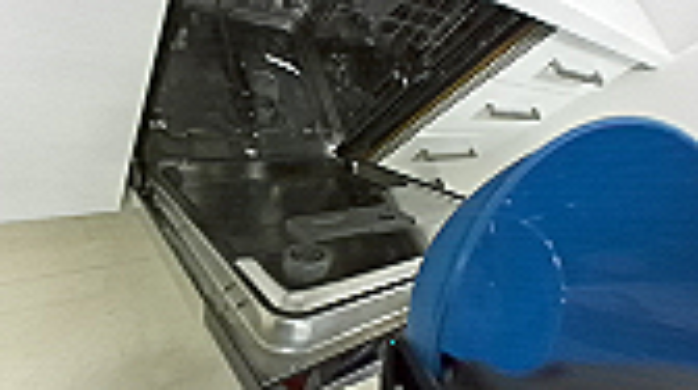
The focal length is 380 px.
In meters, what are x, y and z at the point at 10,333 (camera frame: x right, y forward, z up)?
(-0.672, 0.746, -0.277)

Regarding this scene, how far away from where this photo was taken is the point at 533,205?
19.5 centimetres

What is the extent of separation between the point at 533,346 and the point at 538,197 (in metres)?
0.091

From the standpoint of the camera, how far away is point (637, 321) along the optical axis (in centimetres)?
21.0

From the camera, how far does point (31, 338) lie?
76.0 cm

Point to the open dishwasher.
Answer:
(280,209)

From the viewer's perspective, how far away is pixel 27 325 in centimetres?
76.3

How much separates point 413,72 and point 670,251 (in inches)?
30.49

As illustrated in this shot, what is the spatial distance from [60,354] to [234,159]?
1.756ft

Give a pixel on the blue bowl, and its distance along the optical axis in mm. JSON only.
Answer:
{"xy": [583, 259], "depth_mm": 215}

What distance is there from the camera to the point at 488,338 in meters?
0.198

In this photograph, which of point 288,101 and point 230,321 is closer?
point 230,321

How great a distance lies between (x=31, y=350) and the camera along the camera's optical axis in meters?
0.753

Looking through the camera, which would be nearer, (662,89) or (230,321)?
(230,321)

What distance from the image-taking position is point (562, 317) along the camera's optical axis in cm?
22.5

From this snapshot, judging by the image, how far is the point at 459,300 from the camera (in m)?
0.170

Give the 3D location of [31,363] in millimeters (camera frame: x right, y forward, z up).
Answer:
(-631, 747, -335)

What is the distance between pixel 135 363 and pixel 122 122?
0.558 meters

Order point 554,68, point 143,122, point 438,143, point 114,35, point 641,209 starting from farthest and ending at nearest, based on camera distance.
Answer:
point 438,143, point 554,68, point 143,122, point 114,35, point 641,209
